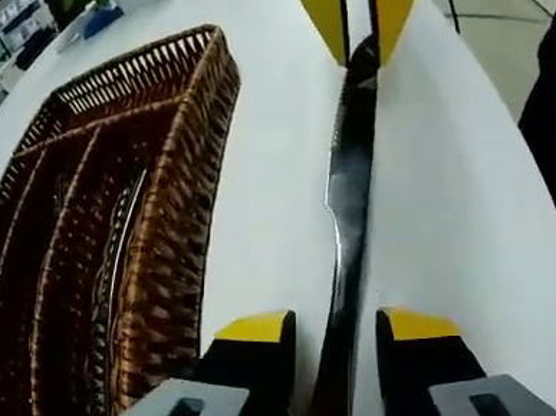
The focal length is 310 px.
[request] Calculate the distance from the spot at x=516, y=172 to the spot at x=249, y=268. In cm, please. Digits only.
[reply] 16.5
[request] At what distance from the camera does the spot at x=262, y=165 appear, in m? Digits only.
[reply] 0.189
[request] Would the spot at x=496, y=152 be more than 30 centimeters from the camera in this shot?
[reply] no
